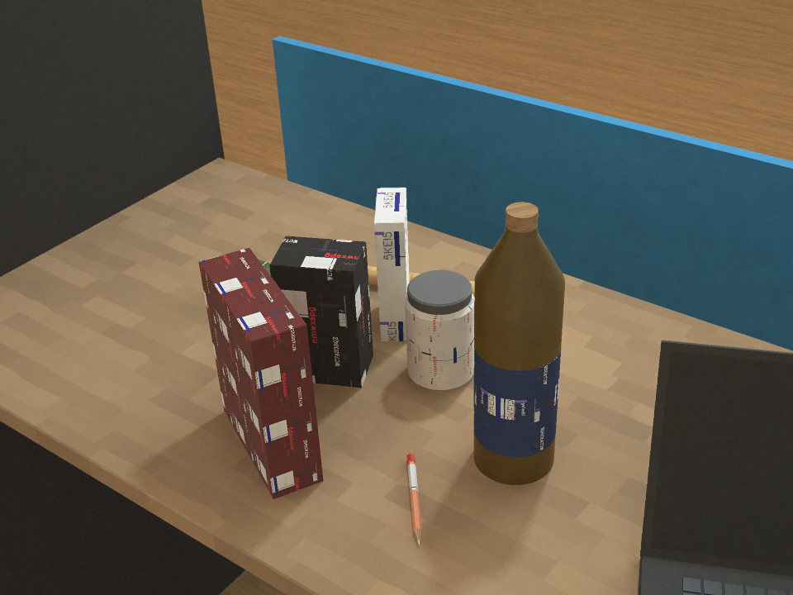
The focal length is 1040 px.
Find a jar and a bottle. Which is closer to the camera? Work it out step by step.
Jar: pixel (439, 330), depth ≈ 118.9 cm
Bottle: pixel (517, 353), depth ≈ 101.3 cm
Depths: 101.3 < 118.9
Closer: bottle
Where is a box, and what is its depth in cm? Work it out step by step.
Location: (391, 261)
Opposite edges: (389, 188), (395, 340)
Size in pixels = √((395 − 389)² + (340 − 188)²) = 152 px
Physical size ≈ 19.3 cm
Distance from the camera = focal length × physical size ÷ size in pixels = 1040 × 19.3 ÷ 152 = 132.1 cm
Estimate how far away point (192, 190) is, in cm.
169.0
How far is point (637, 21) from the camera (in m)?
4.931
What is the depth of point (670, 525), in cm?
100.1
